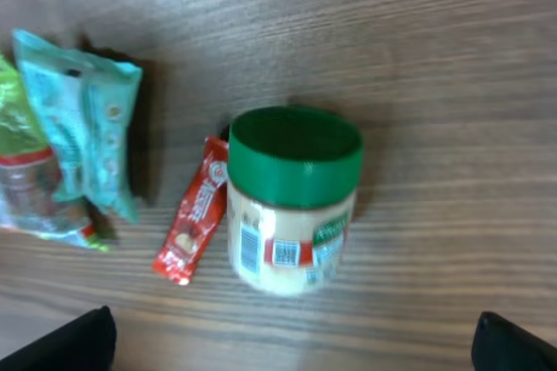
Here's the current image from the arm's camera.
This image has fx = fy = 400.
The green snack bag at (x=80, y=85) is how far from the camera (inches)?
=> Estimated at 9.0 in.
Measure the red packet at (x=204, y=203) to the green snack bag at (x=80, y=85), straight line. Use inches.
=> The distance is about 4.0 in.
What's the biggest dimension of the green-lidded jar (inches)?
=> 3.9 in, roughly.
What gripper opening do I need for the green-lidded jar (inches)?
=> roughly 2.4 in
The green-lidded jar or the red packet at (x=204, y=203): which one is nearer the camera?
=> The green-lidded jar is closer to the camera.
